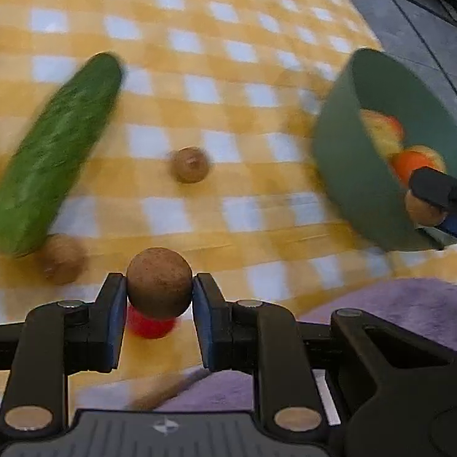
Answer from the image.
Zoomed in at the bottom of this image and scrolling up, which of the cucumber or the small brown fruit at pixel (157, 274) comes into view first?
The small brown fruit.
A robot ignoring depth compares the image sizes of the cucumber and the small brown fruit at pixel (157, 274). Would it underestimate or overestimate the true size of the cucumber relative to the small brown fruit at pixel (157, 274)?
Underestimate.
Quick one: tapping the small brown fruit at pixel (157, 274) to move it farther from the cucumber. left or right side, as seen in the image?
Left.
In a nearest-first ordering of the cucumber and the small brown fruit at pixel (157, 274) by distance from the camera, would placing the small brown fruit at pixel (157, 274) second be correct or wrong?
Wrong.
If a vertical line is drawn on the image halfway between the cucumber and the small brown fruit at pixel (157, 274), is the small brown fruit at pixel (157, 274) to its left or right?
Right.
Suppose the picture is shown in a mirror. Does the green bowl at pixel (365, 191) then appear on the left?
Yes.
